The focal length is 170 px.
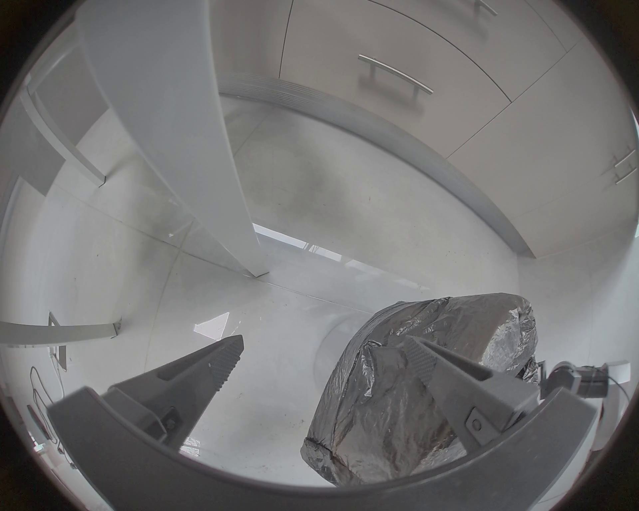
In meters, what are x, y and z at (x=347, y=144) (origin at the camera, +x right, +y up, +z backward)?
(0.076, 0.299, -0.415)

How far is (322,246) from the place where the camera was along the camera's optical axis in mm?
324

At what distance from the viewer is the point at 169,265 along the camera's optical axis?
24.3 centimetres

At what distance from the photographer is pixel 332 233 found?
1.103 feet

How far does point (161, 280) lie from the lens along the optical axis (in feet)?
0.764

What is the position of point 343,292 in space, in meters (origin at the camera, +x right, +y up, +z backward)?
(0.044, -0.069, -0.312)

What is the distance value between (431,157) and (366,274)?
1.296ft

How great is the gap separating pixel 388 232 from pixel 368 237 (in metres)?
0.059

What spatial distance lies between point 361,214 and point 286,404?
15.76 inches

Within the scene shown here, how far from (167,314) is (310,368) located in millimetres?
262

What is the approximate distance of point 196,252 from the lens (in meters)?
0.262

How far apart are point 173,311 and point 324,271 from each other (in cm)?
27.6

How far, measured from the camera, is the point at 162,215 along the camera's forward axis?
0.257m

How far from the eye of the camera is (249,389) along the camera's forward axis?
22.9cm

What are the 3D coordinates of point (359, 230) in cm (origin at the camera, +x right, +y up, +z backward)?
(8.3, 5.2, -35.3)

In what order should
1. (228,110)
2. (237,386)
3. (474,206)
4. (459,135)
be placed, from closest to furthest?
(237,386), (459,135), (228,110), (474,206)

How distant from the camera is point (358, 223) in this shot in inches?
14.09

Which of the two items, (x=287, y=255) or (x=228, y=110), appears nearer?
(x=287, y=255)

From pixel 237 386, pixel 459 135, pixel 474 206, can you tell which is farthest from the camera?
pixel 474 206

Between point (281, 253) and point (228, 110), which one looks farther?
point (228, 110)

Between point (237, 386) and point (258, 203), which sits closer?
point (237, 386)

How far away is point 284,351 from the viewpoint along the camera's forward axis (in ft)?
0.854

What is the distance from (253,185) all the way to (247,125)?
0.201m
